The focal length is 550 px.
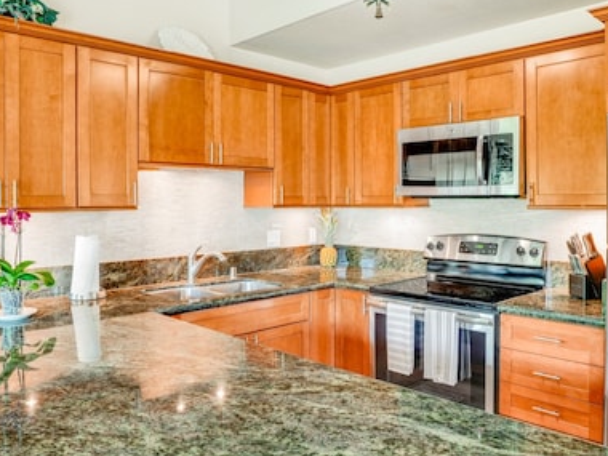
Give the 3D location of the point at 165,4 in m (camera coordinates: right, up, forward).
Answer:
(-0.85, 1.38, 3.39)

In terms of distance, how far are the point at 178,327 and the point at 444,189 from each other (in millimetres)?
1828

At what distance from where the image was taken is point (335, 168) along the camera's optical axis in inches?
153

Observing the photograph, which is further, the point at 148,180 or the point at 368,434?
the point at 148,180

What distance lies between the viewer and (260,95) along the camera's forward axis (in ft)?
11.3

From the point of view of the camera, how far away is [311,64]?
4.15 metres

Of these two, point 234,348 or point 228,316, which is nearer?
point 234,348

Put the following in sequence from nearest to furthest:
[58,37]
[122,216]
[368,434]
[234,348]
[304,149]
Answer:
[368,434] < [234,348] < [58,37] < [122,216] < [304,149]

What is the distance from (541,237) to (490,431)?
91.0 inches

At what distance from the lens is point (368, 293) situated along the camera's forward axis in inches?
127

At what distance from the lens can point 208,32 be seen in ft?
11.8

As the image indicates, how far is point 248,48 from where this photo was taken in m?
3.77

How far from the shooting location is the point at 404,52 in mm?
3812

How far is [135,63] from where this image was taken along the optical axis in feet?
9.35

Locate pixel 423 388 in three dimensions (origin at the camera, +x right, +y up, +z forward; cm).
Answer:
(63, -85, 294)

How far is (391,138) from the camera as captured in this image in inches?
140

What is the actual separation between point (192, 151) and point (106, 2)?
0.97 meters

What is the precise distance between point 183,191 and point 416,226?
5.18ft

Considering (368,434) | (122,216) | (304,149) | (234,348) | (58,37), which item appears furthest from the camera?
(304,149)

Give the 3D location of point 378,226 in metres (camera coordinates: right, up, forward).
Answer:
(0.54, 0.01, 4.01)

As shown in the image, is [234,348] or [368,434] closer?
[368,434]

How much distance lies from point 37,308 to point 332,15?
215cm

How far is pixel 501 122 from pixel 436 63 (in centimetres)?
79
